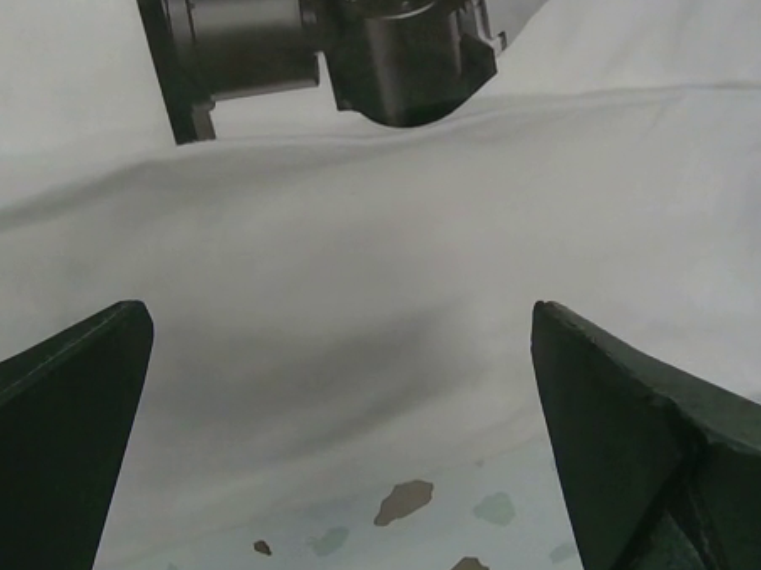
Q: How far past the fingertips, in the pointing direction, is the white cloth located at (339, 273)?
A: Looks like 3.4 centimeters.
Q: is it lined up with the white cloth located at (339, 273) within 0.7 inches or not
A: no
